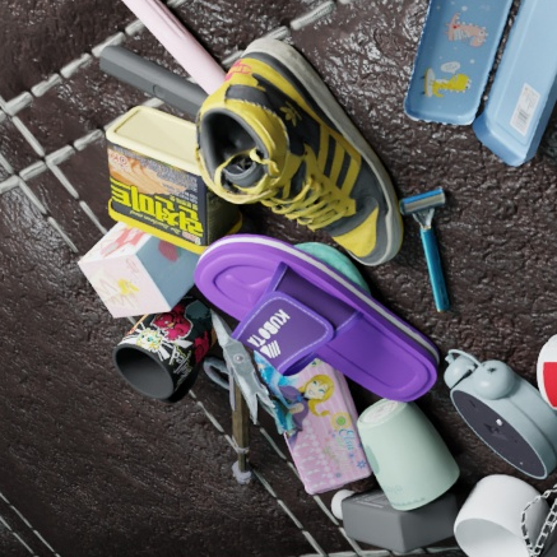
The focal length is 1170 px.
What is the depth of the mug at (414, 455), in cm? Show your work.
Edges: (375, 402), (434, 500)
Actual size across the line of sight ≈ 12.4 cm
Apparent size = √((434 − 375)² + (500 − 402)²) = 114 px
Distance = focal length × actual size ÷ apparent size = 1170 × 12.4 ÷ 114 = 127.3 cm
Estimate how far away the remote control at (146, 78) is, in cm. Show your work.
Edges: (101, 52), (202, 105)
Actual size across the line of sight ≈ 11.0 cm
Apparent size = √((202 − 101)² + (105 − 52)²) = 114 px
Distance = focal length × actual size ÷ apparent size = 1170 × 11.0 ÷ 114 = 112.9 cm
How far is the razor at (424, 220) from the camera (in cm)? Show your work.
Edges: (409, 195), (447, 311)
Actual size across the line of sight ≈ 11.4 cm
Apparent size = √((447 − 409)² + (311 − 195)²) = 122 px
Distance = focal length × actual size ÷ apparent size = 1170 × 11.4 ÷ 122 = 109.3 cm
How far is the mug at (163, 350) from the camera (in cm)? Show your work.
Edges: (178, 304), (178, 400)
Actual size across the line of sight ≈ 11.0 cm
Apparent size = 400 − 304 = 96 px
Distance = focal length × actual size ÷ apparent size = 1170 × 11.0 ÷ 96 = 134.1 cm
